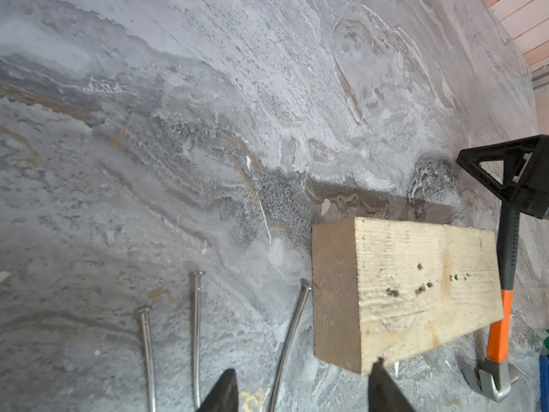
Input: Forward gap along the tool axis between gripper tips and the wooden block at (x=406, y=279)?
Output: 8 centimetres
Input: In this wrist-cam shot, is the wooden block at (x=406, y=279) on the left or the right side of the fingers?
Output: right
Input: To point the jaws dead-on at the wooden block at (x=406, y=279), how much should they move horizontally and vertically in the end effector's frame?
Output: right by 6 centimetres / down by 2 centimetres
